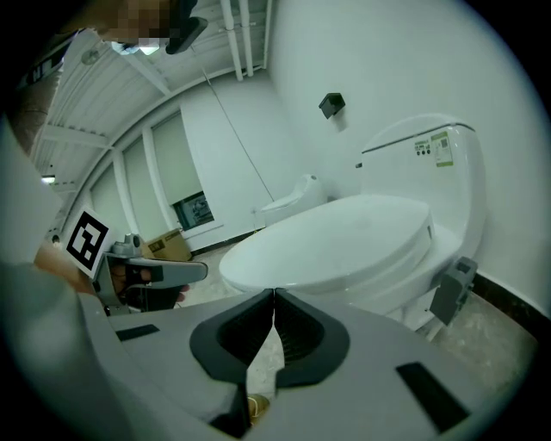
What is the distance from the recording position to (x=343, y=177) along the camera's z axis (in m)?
1.066

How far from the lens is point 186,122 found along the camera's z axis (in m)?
1.597

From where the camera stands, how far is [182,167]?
180.3 cm

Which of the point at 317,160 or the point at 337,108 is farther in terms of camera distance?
the point at 317,160

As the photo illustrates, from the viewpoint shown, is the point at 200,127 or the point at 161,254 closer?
the point at 161,254

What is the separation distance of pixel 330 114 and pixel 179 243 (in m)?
2.272

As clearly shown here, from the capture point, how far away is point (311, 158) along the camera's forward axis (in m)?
1.537

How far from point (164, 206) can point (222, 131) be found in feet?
5.086

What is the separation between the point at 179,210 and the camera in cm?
197.7

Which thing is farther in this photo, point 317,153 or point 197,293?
point 317,153

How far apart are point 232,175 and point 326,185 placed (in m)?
1.315

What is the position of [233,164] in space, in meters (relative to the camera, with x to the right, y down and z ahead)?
(-0.605, -0.821, 1.795)

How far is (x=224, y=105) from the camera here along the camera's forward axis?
1601 millimetres

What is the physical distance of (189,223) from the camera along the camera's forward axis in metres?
2.032

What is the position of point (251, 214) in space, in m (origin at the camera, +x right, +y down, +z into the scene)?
(-0.346, -0.094, 1.955)

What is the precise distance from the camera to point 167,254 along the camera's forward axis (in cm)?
130.0

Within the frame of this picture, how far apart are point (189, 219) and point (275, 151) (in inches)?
71.19
